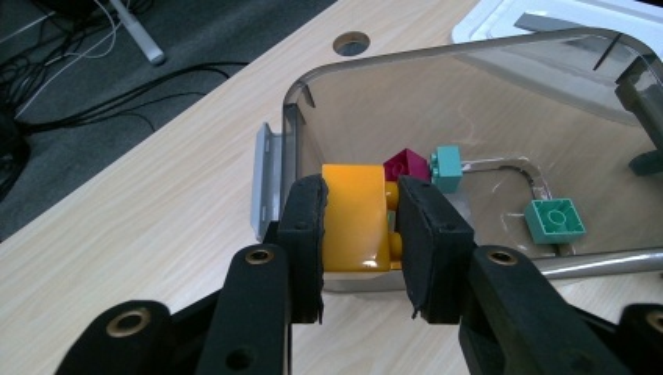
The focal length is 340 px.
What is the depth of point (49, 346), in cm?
31.2
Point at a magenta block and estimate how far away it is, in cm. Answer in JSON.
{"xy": [407, 166], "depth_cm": 31.4}
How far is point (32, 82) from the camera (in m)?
1.544
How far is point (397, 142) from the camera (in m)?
0.319
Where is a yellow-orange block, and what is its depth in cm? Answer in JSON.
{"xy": [355, 214], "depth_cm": 10.4}
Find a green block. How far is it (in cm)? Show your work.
Location: (554, 219)
Edge pixels: (555, 199), (555, 244)
Size in pixels = 244 - 199 = 45 px
Physical size ~ 3.8 cm
Depth = focal length * physical size / size in pixels = 340 * 3.8 / 45 = 28.7 cm
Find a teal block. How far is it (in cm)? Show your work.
Location: (447, 167)
Edge pixels: (430, 169), (462, 169)
Size in pixels = 462 - 430 = 32 px
Physical size ~ 2.7 cm
Depth = focal length * physical size / size in pixels = 340 * 2.7 / 32 = 28.7 cm
